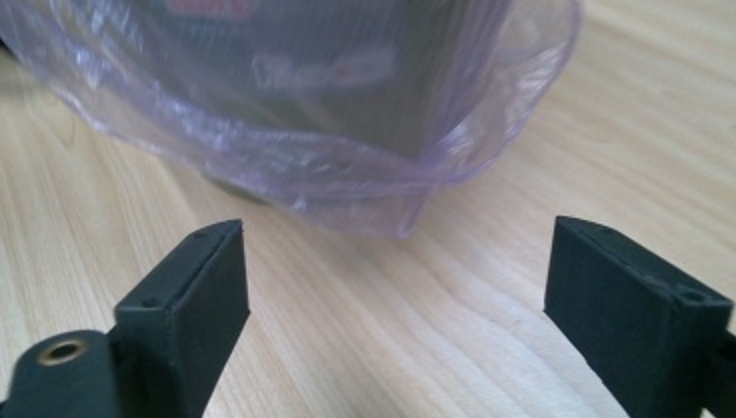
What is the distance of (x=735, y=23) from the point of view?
298mm

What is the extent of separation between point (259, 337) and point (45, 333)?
8.7cm

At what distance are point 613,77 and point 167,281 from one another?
0.28m

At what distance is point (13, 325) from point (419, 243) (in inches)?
6.72

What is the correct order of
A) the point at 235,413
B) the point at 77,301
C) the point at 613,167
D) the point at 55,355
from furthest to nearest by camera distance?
the point at 613,167 → the point at 77,301 → the point at 235,413 → the point at 55,355

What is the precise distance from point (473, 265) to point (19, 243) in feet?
0.68

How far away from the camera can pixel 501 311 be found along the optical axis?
17.0cm

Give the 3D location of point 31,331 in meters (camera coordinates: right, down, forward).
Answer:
(-0.135, 0.049, 0.170)

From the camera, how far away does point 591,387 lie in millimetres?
151

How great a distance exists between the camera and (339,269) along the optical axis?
0.607 ft

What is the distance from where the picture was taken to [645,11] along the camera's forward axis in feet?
1.02

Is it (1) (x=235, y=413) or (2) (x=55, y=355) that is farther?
(1) (x=235, y=413)

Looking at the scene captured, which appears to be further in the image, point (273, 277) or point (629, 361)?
point (273, 277)

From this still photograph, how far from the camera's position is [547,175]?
0.707 ft

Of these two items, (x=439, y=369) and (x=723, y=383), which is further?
(x=439, y=369)

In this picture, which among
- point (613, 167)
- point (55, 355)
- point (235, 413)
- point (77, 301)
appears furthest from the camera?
point (613, 167)

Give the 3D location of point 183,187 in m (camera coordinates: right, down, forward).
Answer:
(-0.094, -0.011, 0.218)

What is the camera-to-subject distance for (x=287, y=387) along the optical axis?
0.15 meters

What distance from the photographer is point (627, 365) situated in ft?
0.25

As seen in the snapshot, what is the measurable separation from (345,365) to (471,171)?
0.11 metres

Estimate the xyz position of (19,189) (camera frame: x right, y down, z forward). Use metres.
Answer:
(-0.181, -0.010, 0.220)

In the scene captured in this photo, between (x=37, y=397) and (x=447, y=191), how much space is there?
0.593 feet

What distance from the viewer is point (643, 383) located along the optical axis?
7.1 cm
